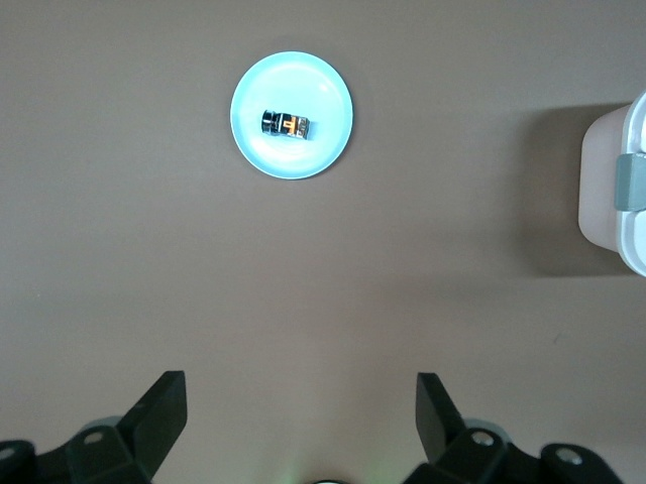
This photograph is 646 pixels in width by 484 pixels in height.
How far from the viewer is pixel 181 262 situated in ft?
2.135

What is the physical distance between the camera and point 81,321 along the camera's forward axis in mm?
680

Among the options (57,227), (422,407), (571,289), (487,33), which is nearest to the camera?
(422,407)

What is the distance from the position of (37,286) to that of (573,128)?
35.84 inches

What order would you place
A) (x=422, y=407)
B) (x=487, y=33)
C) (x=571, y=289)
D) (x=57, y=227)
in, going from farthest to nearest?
(x=57, y=227)
(x=571, y=289)
(x=487, y=33)
(x=422, y=407)

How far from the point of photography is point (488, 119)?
58.4 cm

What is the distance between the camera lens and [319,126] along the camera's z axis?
596 mm

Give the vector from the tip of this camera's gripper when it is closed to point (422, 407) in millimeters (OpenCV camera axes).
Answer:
(45, -3, -23)

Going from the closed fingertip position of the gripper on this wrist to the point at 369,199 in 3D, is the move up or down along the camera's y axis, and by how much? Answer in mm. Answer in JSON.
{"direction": "up", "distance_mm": 136}

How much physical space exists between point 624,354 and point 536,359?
137mm

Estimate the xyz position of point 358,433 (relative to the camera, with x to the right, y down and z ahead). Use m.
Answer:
(0.057, 0.325, 0.676)

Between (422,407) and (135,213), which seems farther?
(135,213)

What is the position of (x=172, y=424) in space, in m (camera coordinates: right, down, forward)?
(-0.055, 0.063, 0.138)

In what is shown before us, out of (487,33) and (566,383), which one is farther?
(566,383)

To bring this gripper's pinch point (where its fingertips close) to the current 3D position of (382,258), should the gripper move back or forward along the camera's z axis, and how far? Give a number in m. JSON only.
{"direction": "forward", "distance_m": 0.463}

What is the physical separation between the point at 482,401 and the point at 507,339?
0.116 metres

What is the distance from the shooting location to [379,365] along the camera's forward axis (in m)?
0.655

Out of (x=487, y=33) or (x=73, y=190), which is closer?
(x=487, y=33)

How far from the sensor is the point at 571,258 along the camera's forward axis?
0.606 metres

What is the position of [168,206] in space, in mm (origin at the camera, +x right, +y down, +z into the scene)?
(-259, -66, 638)

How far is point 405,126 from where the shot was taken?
0.594m

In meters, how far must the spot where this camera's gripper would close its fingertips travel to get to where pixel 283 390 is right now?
0.547

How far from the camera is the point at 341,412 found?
26.48 inches

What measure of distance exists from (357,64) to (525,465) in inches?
23.11

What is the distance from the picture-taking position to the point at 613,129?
487mm

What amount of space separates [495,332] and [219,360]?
46.4 cm

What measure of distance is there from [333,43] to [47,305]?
25.63 inches
